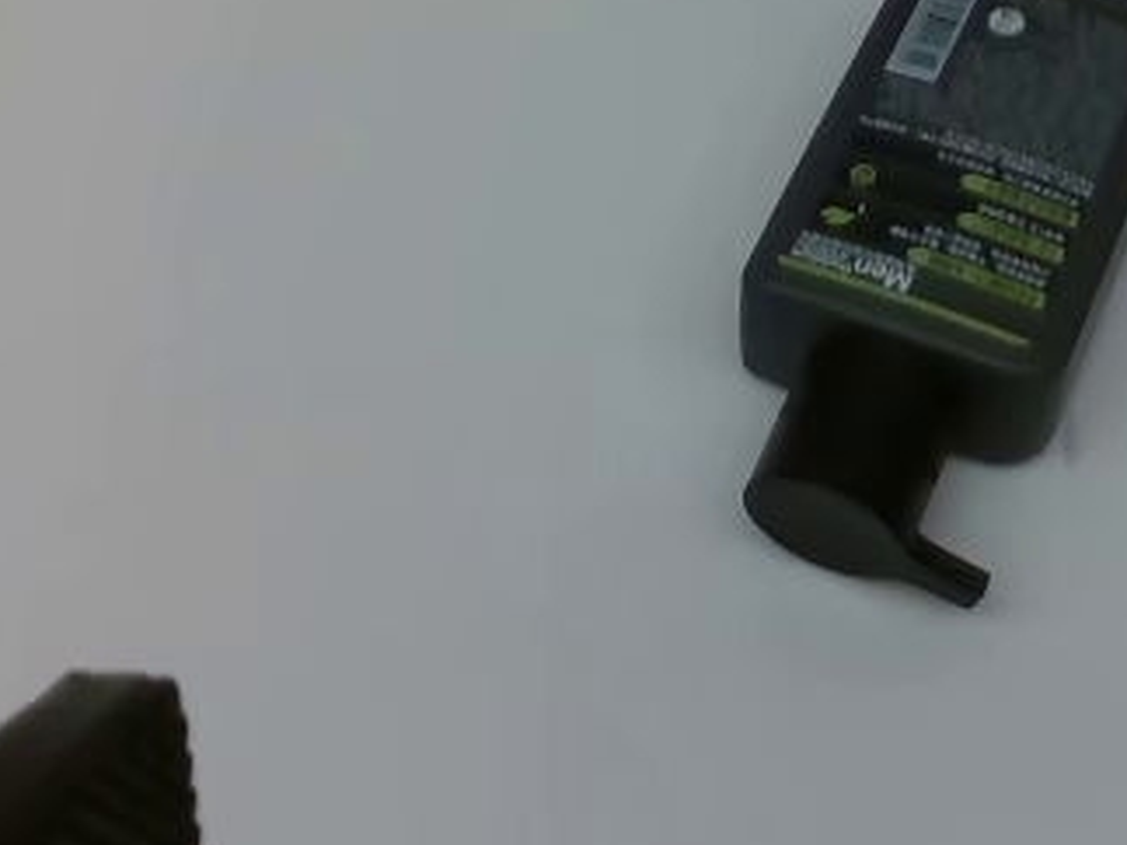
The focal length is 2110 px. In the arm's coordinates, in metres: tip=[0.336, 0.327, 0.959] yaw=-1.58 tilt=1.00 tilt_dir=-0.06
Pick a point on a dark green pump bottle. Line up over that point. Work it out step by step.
Dark green pump bottle: pixel (975, 200)
Where the gripper would land: below the image
Offset right in the image: about 0.041 m
Offset up in the image: about 0.187 m
Image right, in the arm's axes = (cos(yaw), sin(yaw)) = (cos(-1.58), sin(-1.58)) = (-0.009, -1.000)
Image up, in the arm's axes = (-sin(yaw), cos(yaw)) = (1.000, -0.009)
Move = offset right * image right + offset up * image up = 0.041 * (-0.009, -1.000) + 0.187 * (1.000, -0.009) = (0.187, -0.043) m
Target = tip + move = (0.336, 0.327) + (0.187, -0.043) = (0.523, 0.284) m
Distance to move = sqrt(0.187^2 + (-0.043)^2) = 0.192 m
Lined up before the move (within 0.02 m)? 0.192 >= 0.02, so no
